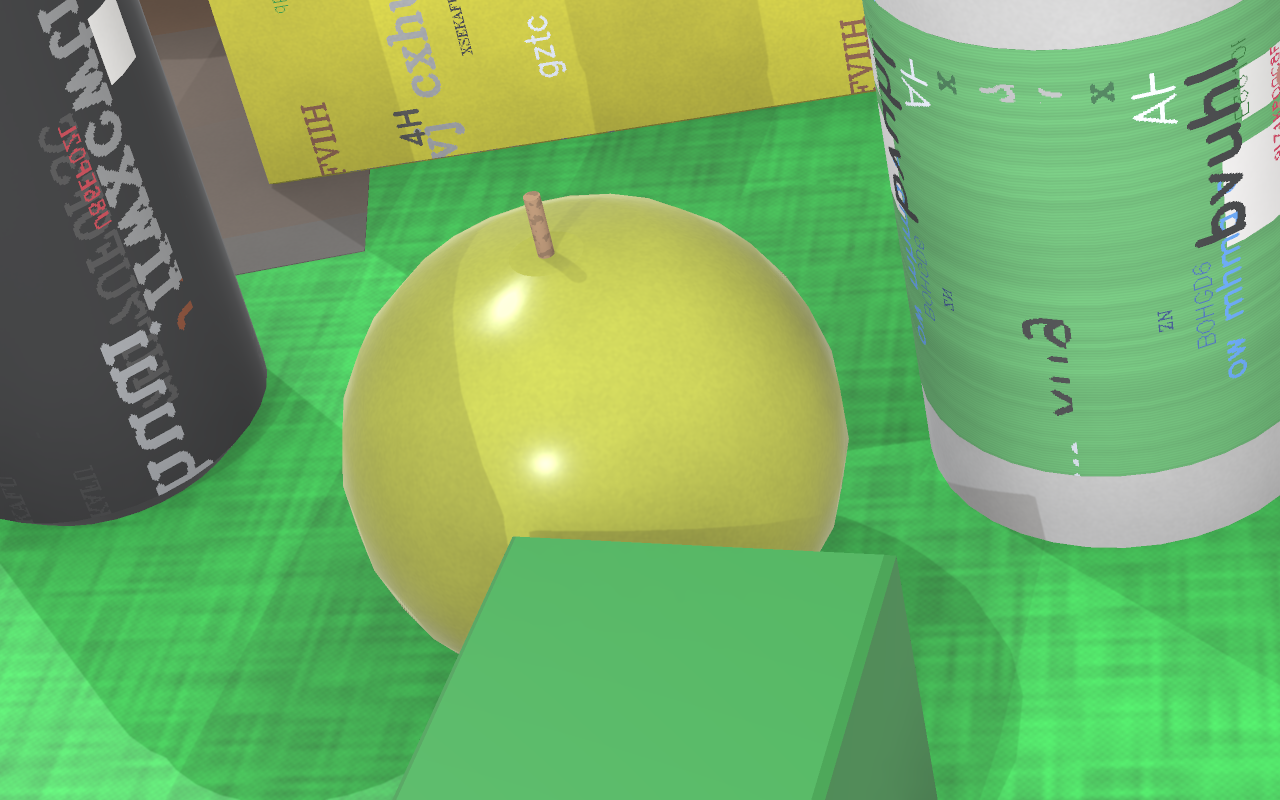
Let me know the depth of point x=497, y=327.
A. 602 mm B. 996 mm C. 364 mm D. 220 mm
C
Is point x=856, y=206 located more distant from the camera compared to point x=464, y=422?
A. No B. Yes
B
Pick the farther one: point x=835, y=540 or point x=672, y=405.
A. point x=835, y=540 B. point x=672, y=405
A
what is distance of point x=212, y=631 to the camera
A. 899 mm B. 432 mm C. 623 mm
B
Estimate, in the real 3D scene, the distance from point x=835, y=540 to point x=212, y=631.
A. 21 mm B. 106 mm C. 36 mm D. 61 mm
B
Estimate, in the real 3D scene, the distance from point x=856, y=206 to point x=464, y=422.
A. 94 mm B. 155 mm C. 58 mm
B
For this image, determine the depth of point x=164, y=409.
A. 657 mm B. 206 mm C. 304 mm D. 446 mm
D
